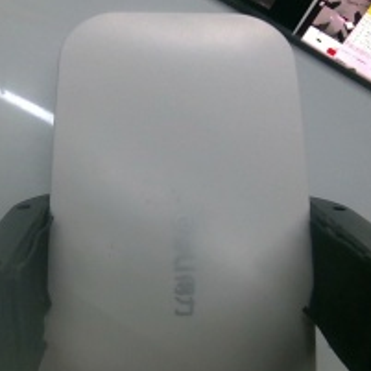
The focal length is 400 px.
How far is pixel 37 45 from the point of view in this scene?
132 mm

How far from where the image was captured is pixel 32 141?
12.5cm

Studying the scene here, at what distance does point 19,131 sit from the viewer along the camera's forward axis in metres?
0.13

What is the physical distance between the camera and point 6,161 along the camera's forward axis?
12.4 centimetres

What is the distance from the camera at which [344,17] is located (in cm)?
145.8

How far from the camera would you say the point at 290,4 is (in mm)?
1495

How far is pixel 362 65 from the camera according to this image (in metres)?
1.50

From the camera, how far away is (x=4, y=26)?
0.429 ft

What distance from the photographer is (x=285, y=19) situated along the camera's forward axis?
151.6 centimetres
